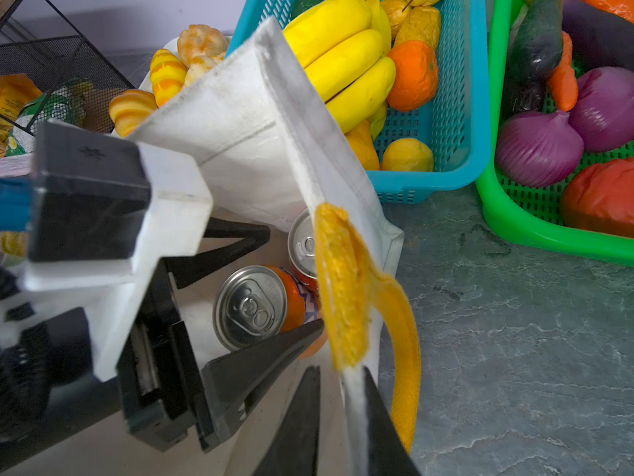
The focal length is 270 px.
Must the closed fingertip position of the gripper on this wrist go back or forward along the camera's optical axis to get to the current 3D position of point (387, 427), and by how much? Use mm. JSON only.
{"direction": "back", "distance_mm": 30}

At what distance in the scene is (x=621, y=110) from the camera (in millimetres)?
215

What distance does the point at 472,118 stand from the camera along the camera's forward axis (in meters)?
0.20

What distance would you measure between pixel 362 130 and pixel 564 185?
212 mm

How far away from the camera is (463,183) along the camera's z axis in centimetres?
18.6

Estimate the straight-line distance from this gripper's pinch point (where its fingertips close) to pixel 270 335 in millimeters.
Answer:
92

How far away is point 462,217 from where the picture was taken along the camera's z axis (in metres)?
0.28

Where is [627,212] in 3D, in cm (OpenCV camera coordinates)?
(24.0, -1.9, 18.9)

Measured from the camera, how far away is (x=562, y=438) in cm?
20.8

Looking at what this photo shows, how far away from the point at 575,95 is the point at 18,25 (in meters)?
0.99

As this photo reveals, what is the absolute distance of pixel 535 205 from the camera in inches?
10.37

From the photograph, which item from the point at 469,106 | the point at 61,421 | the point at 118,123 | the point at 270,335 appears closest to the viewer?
the point at 61,421

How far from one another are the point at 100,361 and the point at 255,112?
11.4 centimetres

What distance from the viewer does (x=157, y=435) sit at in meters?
0.12

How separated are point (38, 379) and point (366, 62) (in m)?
0.28

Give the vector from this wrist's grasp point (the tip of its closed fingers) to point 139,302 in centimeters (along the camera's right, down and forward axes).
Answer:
(-7.2, -2.5, 1.1)

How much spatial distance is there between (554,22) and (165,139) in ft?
1.16

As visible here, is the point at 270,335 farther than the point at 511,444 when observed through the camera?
No

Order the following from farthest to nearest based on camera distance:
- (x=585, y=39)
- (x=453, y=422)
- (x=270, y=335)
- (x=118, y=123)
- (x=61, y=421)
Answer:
(x=118, y=123) > (x=585, y=39) > (x=453, y=422) > (x=270, y=335) > (x=61, y=421)

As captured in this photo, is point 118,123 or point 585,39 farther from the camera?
point 118,123

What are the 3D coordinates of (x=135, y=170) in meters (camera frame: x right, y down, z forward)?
(-0.059, -0.021, 0.090)

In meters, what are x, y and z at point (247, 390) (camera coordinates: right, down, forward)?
(-0.033, 0.069, 0.134)

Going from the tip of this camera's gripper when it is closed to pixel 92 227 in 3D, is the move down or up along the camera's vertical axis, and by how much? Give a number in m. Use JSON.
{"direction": "up", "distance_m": 0.051}

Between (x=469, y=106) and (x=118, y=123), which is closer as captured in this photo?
(x=469, y=106)

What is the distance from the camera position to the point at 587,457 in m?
0.20

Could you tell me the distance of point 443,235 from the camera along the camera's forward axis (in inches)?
11.03

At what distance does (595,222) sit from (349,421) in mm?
263
